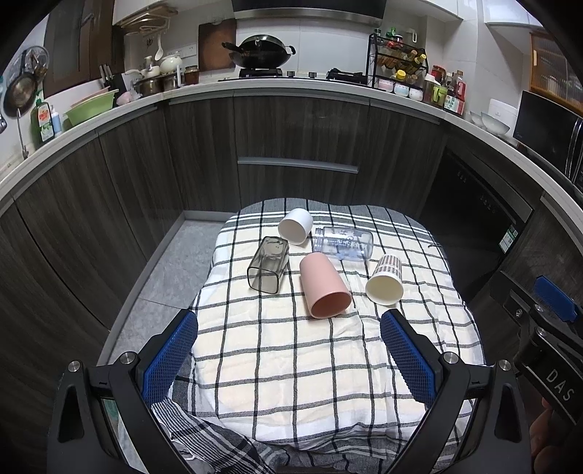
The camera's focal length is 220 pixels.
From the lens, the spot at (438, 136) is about 79.0 centimeters away.
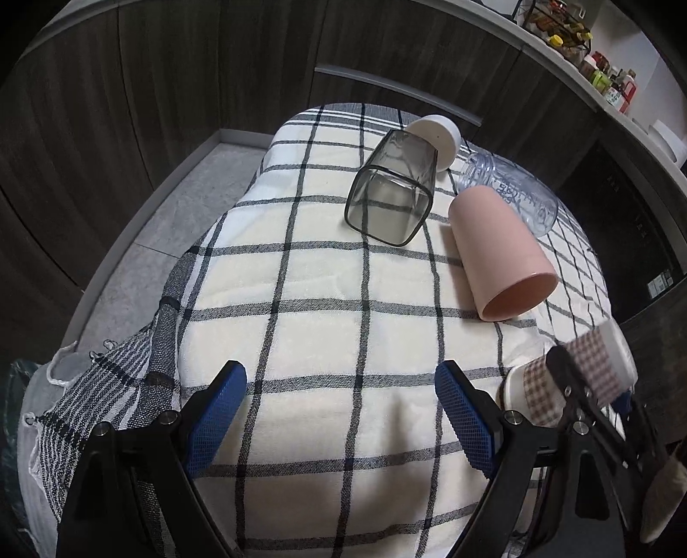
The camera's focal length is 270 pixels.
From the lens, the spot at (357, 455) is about 12.9 centimeters away.
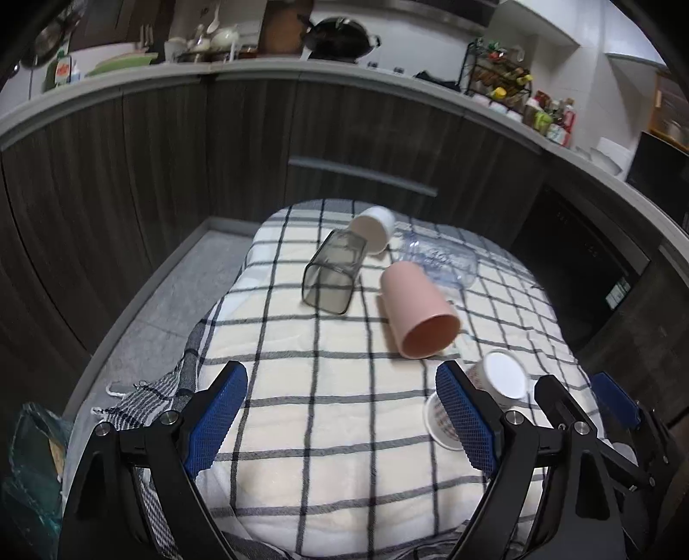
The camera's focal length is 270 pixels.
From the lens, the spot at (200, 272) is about 99.7 centimeters away.
